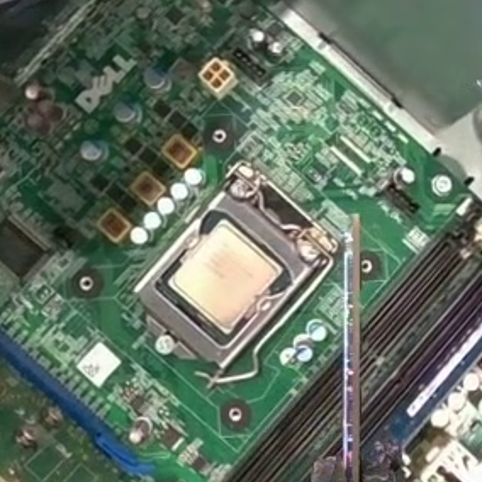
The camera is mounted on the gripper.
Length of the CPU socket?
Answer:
70 millimetres
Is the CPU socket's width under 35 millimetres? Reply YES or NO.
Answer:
NO
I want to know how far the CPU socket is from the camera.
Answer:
253 millimetres
